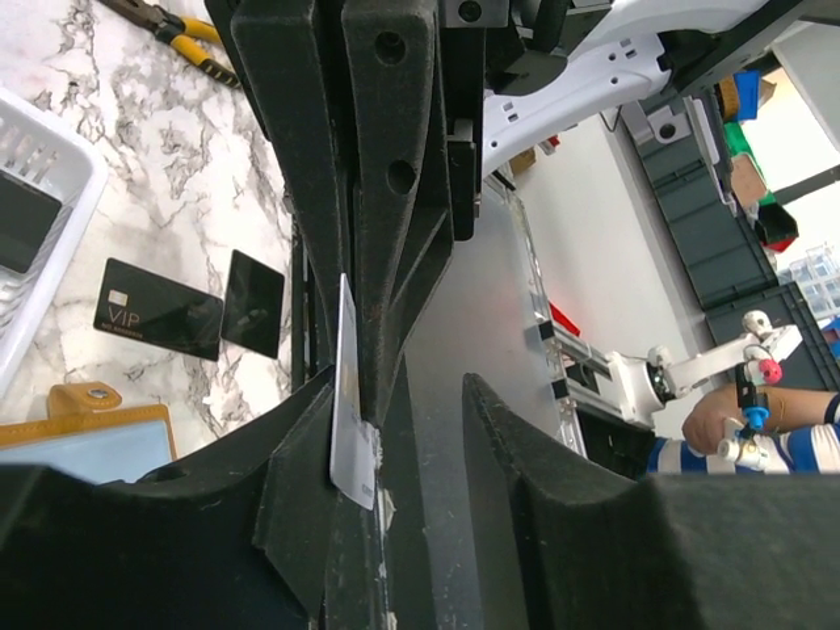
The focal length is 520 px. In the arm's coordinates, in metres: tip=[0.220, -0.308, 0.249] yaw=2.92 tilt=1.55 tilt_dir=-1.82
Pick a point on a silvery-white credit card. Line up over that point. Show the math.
Silvery-white credit card: at (355, 452)
Going straight down, the gripper lands at: (362, 403)
Gap right in the picture ≈ 0.003 m
Gap up in the picture ≈ -0.014 m
Picture right, in the arm's axes = (cos(yaw), sin(yaw)) = (cos(2.92), sin(2.92)) = (-0.976, 0.220)
Picture up, in the arm's axes = (-sin(yaw), cos(yaw)) = (-0.220, -0.976)
Move = gap right * picture right + gap up * picture up = 0.003 * (-0.976, 0.220) + (-0.014) * (-0.220, -0.976) = (0.000, 0.014) m
Goal = tip + move = (0.220, -0.308) + (0.000, 0.014) = (0.220, -0.294) m
Distance to move = sqrt(0.000^2 + 0.014^2) = 0.014 m
Already lined up (within 0.02 m)? 0.014 < 0.02, so yes
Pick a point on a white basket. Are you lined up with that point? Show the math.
White basket: at (42, 151)
Going straight down, the gripper lands at: (362, 403)
Gap right in the picture ≈ -0.107 m
Gap up in the picture ≈ 0.190 m
Picture right, in the arm's axes = (cos(yaw), sin(yaw)) = (cos(2.92), sin(2.92)) = (-0.976, 0.220)
Picture up, in the arm's axes = (-sin(yaw), cos(yaw)) = (-0.220, -0.976)
Move = gap right * picture right + gap up * picture up = -0.107 * (-0.976, 0.220) + 0.190 * (-0.220, -0.976) = (0.063, -0.209) m
Goal = tip + move = (0.220, -0.308) + (0.063, -0.209) = (0.283, -0.517) m
Distance to move = sqrt(0.063^2 + (-0.209)^2) = 0.218 m
Lined up (within 0.02 m)? 0.218 >= 0.02, so no
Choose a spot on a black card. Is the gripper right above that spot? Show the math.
Black card: at (145, 307)
Going straight down, the gripper lands at: (362, 403)
Gap right in the picture ≈ -0.015 m
Gap up in the picture ≈ 0.142 m
Picture right, in the arm's axes = (cos(yaw), sin(yaw)) = (cos(2.92), sin(2.92)) = (-0.976, 0.220)
Picture up, in the arm's axes = (-sin(yaw), cos(yaw)) = (-0.220, -0.976)
Move = gap right * picture right + gap up * picture up = -0.015 * (-0.976, 0.220) + 0.142 * (-0.220, -0.976) = (-0.017, -0.142) m
Goal = tip + move = (0.220, -0.308) + (-0.017, -0.142) = (0.203, -0.450) m
Distance to move = sqrt((-0.017)^2 + (-0.142)^2) = 0.143 m
Lined up (within 0.02 m)? 0.143 >= 0.02, so no
